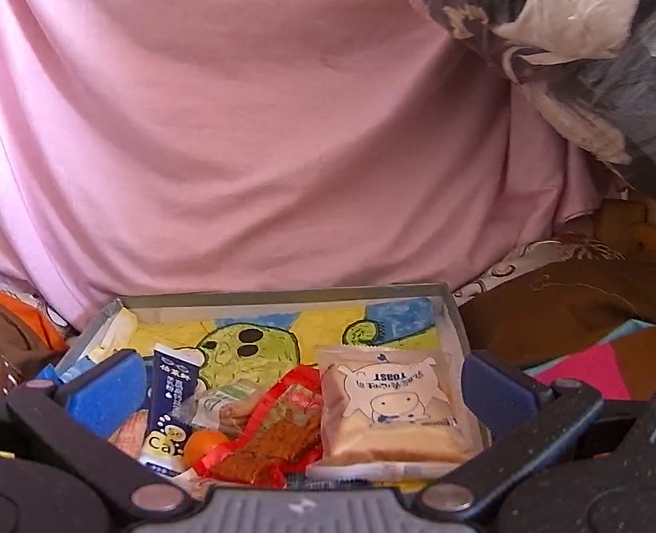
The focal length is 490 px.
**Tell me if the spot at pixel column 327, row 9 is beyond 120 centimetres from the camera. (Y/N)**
N

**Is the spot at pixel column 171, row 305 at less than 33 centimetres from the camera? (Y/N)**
N

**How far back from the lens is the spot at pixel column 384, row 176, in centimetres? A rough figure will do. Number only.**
52

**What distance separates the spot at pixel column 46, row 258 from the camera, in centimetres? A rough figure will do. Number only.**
49

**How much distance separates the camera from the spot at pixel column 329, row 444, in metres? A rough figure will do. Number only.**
0.28

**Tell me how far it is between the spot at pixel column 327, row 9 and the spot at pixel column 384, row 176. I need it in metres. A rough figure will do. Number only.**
0.20

